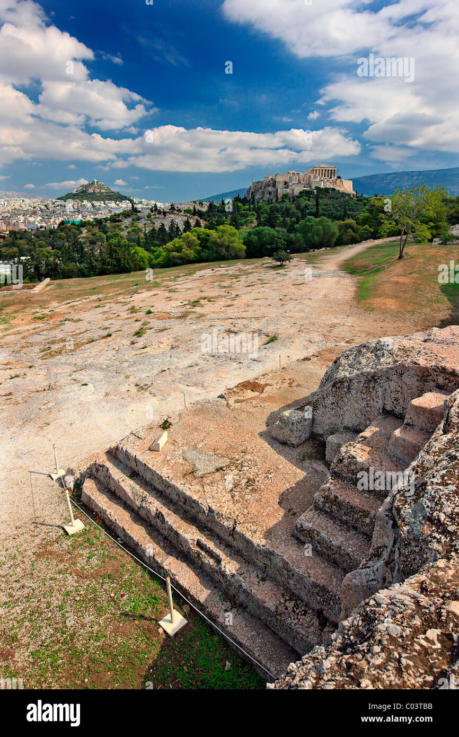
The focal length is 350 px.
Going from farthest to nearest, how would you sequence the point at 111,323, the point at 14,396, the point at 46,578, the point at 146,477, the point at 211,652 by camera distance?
the point at 111,323 > the point at 14,396 > the point at 146,477 > the point at 46,578 > the point at 211,652

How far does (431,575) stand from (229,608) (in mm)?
3296

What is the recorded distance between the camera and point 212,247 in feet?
185

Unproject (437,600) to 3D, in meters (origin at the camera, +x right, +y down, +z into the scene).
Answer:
(1.67, 1.87, 2.82)

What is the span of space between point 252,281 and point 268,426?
28.0m

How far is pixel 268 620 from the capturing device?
490 cm

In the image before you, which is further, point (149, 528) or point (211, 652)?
point (149, 528)

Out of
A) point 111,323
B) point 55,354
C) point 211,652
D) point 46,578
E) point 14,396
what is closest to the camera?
point 211,652

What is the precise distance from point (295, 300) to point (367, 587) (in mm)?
22191

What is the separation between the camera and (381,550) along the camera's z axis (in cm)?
411

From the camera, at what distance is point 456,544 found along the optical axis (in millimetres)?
3217

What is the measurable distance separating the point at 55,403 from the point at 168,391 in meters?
4.11

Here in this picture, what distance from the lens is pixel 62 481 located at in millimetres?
8742

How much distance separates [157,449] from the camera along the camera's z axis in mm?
7770

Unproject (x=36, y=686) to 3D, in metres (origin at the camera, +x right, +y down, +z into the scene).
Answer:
(-2.54, 4.19, 4.62)

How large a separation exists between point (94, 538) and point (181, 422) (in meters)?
3.12

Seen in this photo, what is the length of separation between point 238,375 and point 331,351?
12.0 feet

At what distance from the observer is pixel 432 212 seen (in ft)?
93.8

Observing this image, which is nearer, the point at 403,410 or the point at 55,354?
the point at 403,410

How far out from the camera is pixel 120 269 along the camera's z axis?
58.4 metres

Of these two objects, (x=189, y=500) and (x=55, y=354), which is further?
(x=55, y=354)

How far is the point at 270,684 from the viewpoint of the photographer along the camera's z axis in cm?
305

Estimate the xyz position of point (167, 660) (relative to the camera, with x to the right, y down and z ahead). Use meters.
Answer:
(-0.85, 4.00, 4.81)
